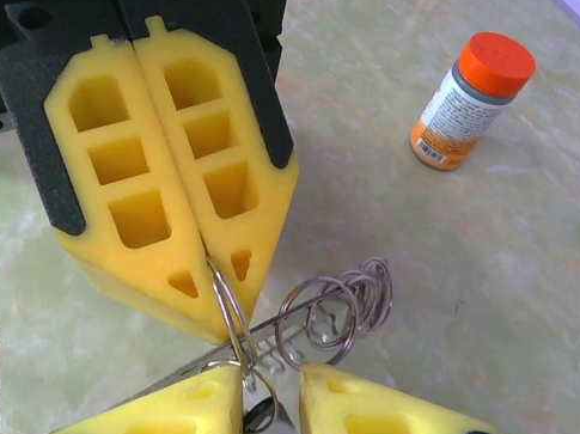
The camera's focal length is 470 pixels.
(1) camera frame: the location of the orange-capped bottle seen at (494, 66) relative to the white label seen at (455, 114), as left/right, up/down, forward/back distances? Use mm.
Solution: right by 14 mm, then up by 27 mm, then back by 35 mm
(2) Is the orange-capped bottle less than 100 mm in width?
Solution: yes
